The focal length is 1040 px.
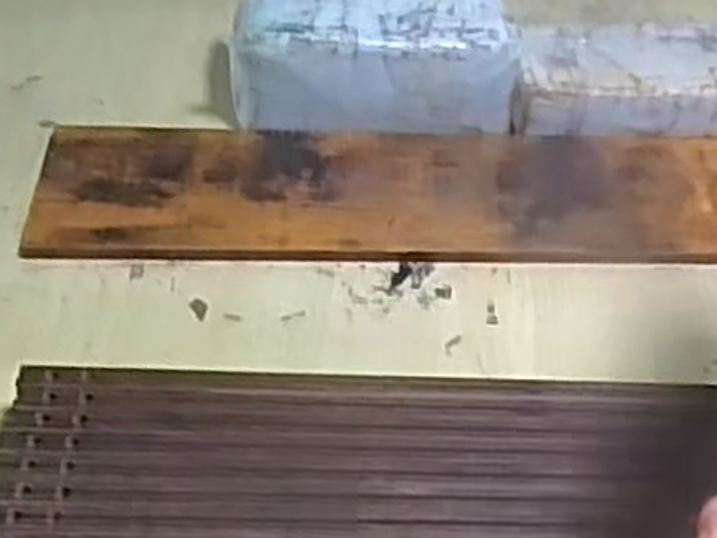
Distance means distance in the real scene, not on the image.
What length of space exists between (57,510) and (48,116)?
0.396m

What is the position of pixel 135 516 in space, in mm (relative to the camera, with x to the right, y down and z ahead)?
(-112, 125, 535)

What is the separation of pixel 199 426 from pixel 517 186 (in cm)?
34.2

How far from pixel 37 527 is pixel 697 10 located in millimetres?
793

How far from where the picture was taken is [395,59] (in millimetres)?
780

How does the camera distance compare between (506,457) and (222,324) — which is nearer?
(506,457)

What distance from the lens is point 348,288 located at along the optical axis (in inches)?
28.44

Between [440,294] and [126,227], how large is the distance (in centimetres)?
22.6

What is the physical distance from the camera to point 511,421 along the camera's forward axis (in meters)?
0.591

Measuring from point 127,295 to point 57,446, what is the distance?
0.518 ft

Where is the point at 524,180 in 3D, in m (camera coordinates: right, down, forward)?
(0.130, -0.070, 0.804)

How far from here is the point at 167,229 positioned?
2.437ft

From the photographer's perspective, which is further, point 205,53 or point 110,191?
point 205,53

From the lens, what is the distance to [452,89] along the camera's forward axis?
800 millimetres

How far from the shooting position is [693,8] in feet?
3.330

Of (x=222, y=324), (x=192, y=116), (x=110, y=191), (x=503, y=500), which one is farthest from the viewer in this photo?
(x=192, y=116)

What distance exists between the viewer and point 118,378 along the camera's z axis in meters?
0.599

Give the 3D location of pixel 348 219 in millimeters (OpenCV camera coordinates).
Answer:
(-7, -36, 759)

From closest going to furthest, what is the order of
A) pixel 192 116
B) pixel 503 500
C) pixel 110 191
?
pixel 503 500
pixel 110 191
pixel 192 116

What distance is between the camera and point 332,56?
0.776 meters

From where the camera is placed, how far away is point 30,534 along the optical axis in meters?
0.529

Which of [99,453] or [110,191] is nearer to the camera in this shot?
[99,453]

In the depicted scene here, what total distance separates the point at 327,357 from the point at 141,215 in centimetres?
18.2
